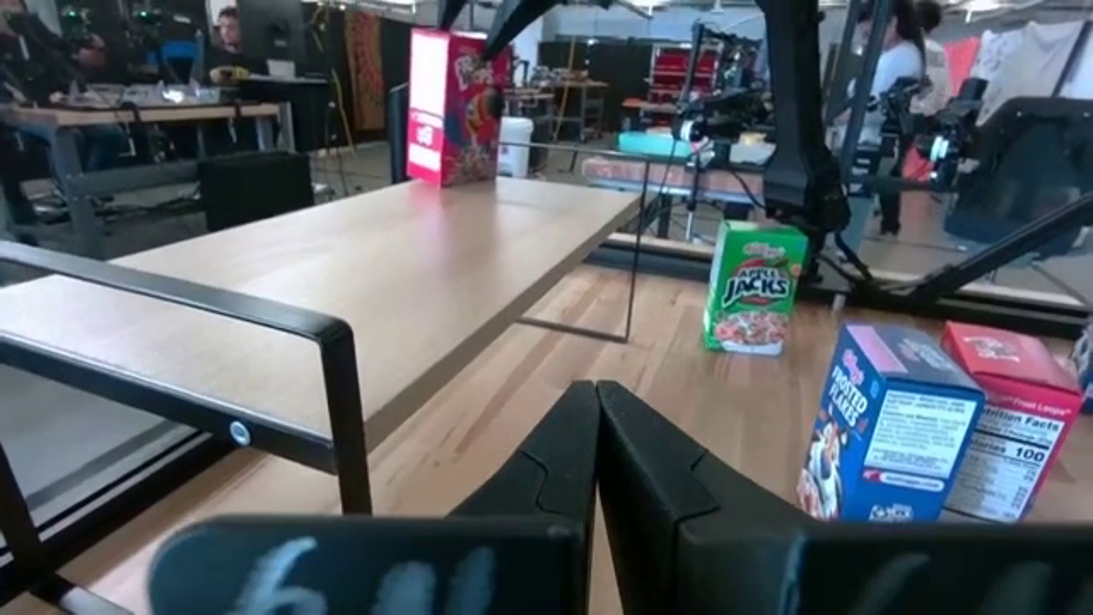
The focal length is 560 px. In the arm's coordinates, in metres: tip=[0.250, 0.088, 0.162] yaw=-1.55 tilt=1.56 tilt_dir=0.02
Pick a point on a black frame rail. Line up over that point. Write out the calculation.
Black frame rail: at (335, 453)
Going straight down, the gripper lands at: (591, 537)
Gap right in the image ≈ -0.066 m
Gap up in the image ≈ 0.030 m
Image right, in the arm's axes = (cos(yaw), sin(yaw)) = (cos(-1.55), sin(-1.55)) = (0.021, -1.000)
Image up, in the arm's axes = (-sin(yaw), cos(yaw)) = (1.000, 0.021)
Move = gap right × image right + gap up × image up = -0.066 × (0.021, -1.000) + 0.030 × (1.000, 0.021) = (0.029, 0.067) m
Target = tip + move = (0.250, 0.088) + (0.029, 0.067) = (0.279, 0.155) m
Length of the move = √(0.029² + 0.067²) = 0.073 m
Lined up already (within 0.02 m)? 0.073 ≥ 0.02, so no
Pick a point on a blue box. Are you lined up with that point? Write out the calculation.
Blue box: at (900, 402)
Going straight down, the gripper lands at: (591, 537)
Gap right in the image ≈ 0.153 m
Gap up in the image ≈ 0.125 m
Image right, in the arm's axes = (cos(yaw), sin(yaw)) = (cos(-1.55), sin(-1.55)) = (0.021, -1.000)
Image up, in the arm's axes = (-sin(yaw), cos(yaw)) = (1.000, 0.021)
Move = gap right × image right + gap up × image up = 0.153 × (0.021, -1.000) + 0.125 × (1.000, 0.021) = (0.128, -0.150) m
Target = tip + move = (0.250, 0.088) + (0.128, -0.150) = (0.378, -0.062) m
Length of the move = √(0.128² + (-0.150)²) = 0.197 m
Lined up (within 0.02 m)? 0.197 ≥ 0.02, so no
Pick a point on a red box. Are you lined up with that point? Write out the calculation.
Red box: at (456, 84)
Going straight down, the gripper lands at: (591, 537)
Gap right in the image ≈ -0.087 m
Gap up in the image ≈ 0.388 m
Image right, in the arm's axes = (cos(yaw), sin(yaw)) = (cos(-1.55), sin(-1.55)) = (0.021, -1.000)
Image up, in the arm's axes = (-sin(yaw), cos(yaw)) = (1.000, 0.021)
Move = gap right × image right + gap up × image up = -0.087 × (0.021, -1.000) + 0.388 × (1.000, 0.021) = (0.386, 0.095) m
Target = tip + move = (0.250, 0.088) + (0.386, 0.095) = (0.636, 0.183) m
Length of the move = √(0.386² + 0.095²) = 0.398 m
Lined up (within 0.02 m)? 0.398 ≥ 0.02, so no
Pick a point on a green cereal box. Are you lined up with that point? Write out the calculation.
Green cereal box: at (760, 248)
Going straight down, the gripper lands at: (591, 537)
Gap right in the image ≈ 0.184 m
Gap up in the image ≈ 0.395 m
Image right, in the arm's axes = (cos(yaw), sin(yaw)) = (cos(-1.55), sin(-1.55)) = (0.021, -1.000)
Image up, in the arm's axes = (-sin(yaw), cos(yaw)) = (1.000, 0.021)
Move = gap right × image right + gap up × image up = 0.184 × (0.021, -1.000) + 0.395 × (1.000, 0.021) = (0.399, -0.176) m
Target = tip + move = (0.250, 0.088) + (0.399, -0.176) = (0.649, -0.088) m
Length of the move = √(0.399² + (-0.176)²) = 0.436 m
Lined up (within 0.02 m)? 0.436 ≥ 0.02, so no
